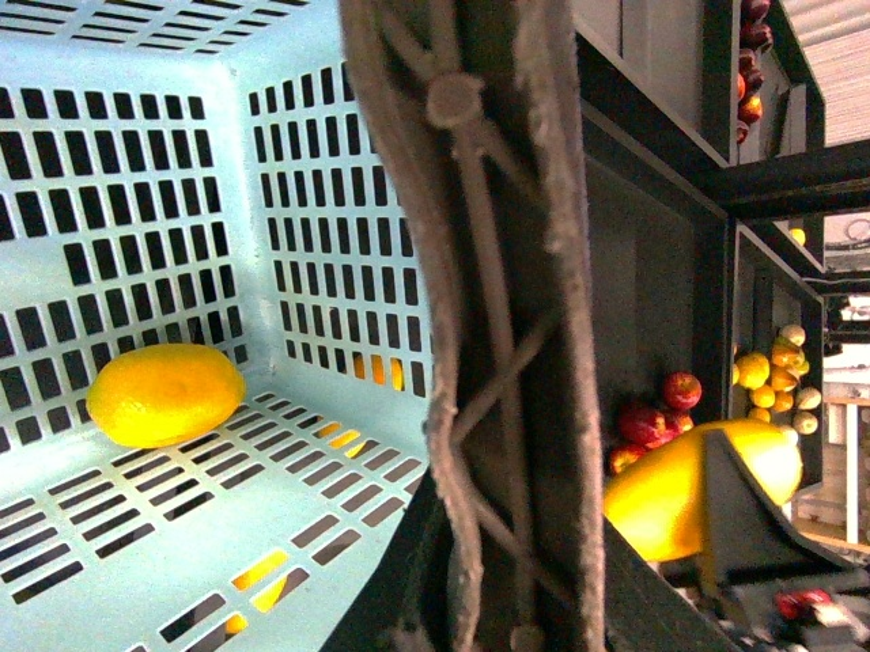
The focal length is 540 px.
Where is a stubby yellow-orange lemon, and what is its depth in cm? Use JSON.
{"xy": [167, 394], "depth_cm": 27.4}
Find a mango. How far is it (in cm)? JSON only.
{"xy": [680, 491], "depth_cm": 22.2}
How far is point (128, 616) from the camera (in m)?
0.211
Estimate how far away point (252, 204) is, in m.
0.334
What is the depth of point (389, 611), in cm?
6.8
